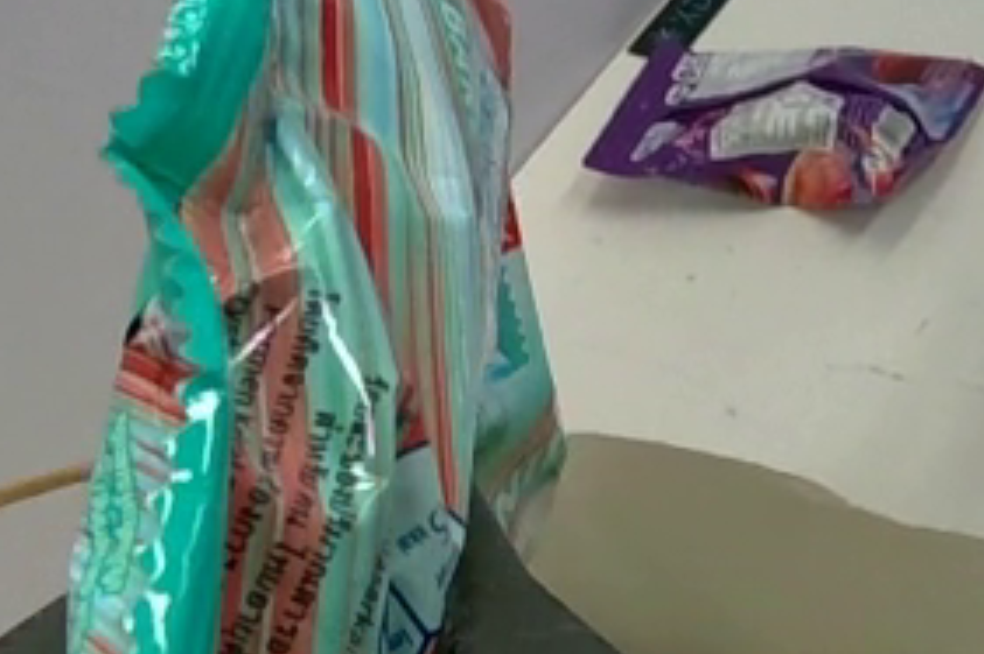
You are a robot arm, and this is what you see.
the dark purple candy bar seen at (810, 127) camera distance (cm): 66.5
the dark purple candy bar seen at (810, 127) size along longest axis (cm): 17.1
